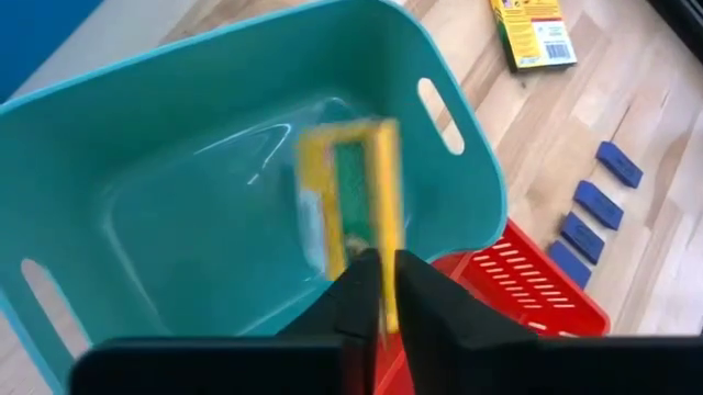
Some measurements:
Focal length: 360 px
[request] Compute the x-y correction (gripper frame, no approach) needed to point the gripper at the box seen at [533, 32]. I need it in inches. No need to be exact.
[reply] Right 6 in and up 4 in.
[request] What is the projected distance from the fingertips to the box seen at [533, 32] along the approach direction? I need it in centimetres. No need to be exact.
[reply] Approx. 24 cm.
